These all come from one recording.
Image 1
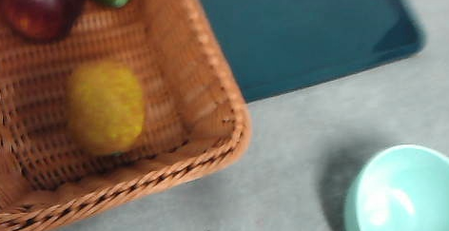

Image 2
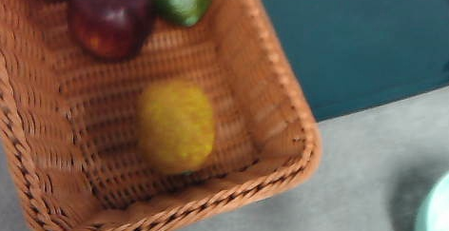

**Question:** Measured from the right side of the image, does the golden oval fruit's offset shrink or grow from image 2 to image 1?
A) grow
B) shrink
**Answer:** A)

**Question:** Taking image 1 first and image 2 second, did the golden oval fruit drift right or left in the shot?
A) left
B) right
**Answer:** B)

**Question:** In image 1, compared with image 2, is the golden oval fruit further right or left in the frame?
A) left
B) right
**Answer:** A)

